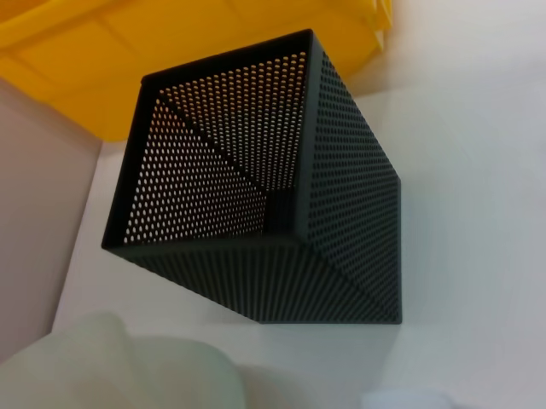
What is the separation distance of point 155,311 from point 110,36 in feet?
0.484

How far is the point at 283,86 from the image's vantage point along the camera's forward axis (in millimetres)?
193

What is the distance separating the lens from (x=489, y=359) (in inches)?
8.01

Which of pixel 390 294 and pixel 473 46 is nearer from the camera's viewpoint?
pixel 390 294

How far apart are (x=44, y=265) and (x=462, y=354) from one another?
0.805 ft

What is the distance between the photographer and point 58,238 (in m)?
0.335

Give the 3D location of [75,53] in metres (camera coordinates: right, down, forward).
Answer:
(-0.099, -0.080, 0.271)

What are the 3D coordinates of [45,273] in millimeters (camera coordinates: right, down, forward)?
(-137, 42, 324)

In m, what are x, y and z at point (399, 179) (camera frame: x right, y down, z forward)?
(0.064, -0.013, 0.250)

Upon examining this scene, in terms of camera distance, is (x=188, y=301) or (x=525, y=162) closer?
(x=525, y=162)

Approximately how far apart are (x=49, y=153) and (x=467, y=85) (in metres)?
0.251

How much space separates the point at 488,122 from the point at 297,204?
145mm

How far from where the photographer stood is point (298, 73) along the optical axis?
7.29 inches

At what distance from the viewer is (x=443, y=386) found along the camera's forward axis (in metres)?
0.207

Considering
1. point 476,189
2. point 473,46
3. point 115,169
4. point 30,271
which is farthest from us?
point 115,169

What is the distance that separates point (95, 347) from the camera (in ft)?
0.782

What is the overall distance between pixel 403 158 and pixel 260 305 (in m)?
0.104

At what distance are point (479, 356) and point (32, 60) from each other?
259mm

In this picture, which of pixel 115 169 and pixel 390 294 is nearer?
pixel 390 294

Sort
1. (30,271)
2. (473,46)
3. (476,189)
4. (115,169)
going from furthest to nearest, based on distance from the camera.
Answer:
(115,169)
(30,271)
(473,46)
(476,189)

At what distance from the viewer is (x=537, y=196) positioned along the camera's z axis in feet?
0.721

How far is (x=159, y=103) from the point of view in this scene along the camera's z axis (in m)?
0.203

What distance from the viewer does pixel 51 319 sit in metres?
0.325
